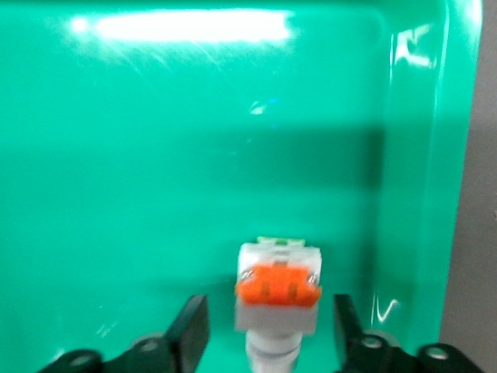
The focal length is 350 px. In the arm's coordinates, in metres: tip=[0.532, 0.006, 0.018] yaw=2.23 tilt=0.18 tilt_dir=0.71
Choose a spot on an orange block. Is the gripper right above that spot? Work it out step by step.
Orange block: pixel (277, 300)
Going straight down, the gripper lands at: (270, 327)
Gap right in the image ~ 0.004 m
Gap up in the image ~ 0.018 m
Image right, in the arm's axes = (cos(yaw), sin(yaw)) = (cos(2.23), sin(2.23)) = (-0.612, 0.790)
Image up, in the arm's axes = (-sin(yaw), cos(yaw)) = (-0.790, -0.612)
Move = gap right * image right + gap up * image up = 0.004 * (-0.612, 0.790) + 0.018 * (-0.790, -0.612) = (-0.017, -0.008) m
New position = tip + move = (0.532, 0.006) + (-0.017, -0.008) = (0.515, -0.002) m
Distance to move = sqrt((-0.017)**2 + (-0.008)**2) = 0.019 m
Lined up (within 0.02 m)? 0.019 < 0.02, so yes
